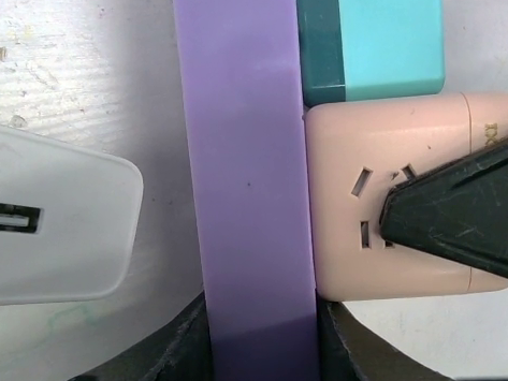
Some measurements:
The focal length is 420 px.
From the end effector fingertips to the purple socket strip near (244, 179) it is 2.1 inches.
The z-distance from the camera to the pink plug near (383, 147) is 4.3 inches.
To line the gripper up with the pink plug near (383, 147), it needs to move 1.2 inches right.
